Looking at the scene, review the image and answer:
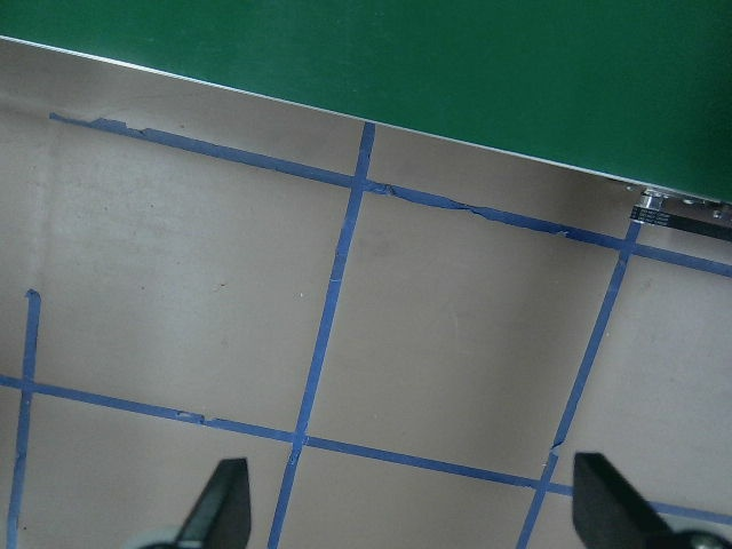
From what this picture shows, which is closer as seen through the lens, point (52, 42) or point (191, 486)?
point (52, 42)

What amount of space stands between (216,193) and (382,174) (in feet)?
0.451

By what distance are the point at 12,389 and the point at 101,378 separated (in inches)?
3.23

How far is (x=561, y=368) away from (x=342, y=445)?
213mm

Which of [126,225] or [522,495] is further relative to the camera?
[522,495]

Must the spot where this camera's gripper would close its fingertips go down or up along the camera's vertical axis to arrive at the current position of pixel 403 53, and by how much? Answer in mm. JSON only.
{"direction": "up", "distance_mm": 203}

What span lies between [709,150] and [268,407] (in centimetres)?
40.6

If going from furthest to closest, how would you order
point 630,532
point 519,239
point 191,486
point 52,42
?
point 191,486 → point 519,239 → point 52,42 → point 630,532

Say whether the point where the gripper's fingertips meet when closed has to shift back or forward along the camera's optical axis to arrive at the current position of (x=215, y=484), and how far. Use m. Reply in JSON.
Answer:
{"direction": "back", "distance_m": 0.032}

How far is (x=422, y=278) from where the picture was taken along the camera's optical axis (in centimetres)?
46.0

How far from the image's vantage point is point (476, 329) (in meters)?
0.473

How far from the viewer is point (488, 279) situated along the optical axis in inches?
18.20

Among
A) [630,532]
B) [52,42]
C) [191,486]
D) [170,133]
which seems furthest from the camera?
[191,486]

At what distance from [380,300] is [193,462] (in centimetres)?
23.4

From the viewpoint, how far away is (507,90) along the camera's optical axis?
35.6cm

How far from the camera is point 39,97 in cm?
41.7

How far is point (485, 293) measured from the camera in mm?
465

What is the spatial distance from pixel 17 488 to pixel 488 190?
1.687ft

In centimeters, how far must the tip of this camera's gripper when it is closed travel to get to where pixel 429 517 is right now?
40.2

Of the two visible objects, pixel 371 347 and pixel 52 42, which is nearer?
pixel 52 42

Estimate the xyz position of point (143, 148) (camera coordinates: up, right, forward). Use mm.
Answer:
(102, -181, 429)

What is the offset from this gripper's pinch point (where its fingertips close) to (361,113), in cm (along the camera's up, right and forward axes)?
(16.5, -1.6, 19.5)

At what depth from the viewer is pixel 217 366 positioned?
47.5 centimetres

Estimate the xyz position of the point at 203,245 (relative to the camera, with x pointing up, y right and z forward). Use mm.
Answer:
(25, -139, 449)

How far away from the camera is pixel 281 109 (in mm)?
423

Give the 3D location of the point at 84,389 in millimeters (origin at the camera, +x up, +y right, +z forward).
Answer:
(-103, -255, 477)

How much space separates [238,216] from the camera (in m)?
0.444
